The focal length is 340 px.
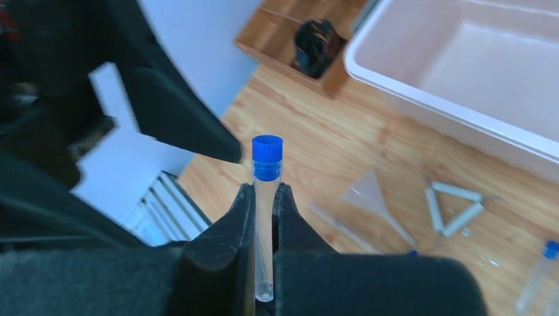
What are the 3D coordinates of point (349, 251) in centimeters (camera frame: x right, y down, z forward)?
(9.4, 12.5, 45.3)

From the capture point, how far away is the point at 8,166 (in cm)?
11.9

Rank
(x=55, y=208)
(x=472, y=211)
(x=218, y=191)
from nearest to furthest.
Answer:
1. (x=55, y=208)
2. (x=472, y=211)
3. (x=218, y=191)

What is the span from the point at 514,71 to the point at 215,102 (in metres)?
0.531

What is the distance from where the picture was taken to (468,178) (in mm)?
406

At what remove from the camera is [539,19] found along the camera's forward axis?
1.291ft

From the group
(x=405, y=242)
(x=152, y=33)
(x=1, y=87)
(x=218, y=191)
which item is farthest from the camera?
(x=218, y=191)

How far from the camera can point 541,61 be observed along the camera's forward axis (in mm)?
404

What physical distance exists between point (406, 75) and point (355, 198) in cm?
19.0

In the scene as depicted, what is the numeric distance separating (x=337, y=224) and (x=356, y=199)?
0.147 feet

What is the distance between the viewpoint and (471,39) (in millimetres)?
463

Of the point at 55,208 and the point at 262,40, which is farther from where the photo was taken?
the point at 262,40

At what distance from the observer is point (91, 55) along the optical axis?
174 mm

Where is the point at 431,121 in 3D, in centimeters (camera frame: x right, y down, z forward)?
(18.6, -4.5, 40.5)

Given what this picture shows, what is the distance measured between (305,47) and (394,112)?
18.4 centimetres

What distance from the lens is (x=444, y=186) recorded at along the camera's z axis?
0.410 meters

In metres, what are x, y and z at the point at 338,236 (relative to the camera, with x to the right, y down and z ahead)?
(0.082, 0.109, 0.468)

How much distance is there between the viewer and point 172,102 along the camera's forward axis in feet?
0.616

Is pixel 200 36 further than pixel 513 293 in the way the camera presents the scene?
Yes

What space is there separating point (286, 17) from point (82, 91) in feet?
1.662

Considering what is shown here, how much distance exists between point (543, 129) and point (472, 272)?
18.3 centimetres

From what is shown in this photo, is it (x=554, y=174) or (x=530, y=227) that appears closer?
(x=554, y=174)

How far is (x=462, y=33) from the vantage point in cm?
47.3
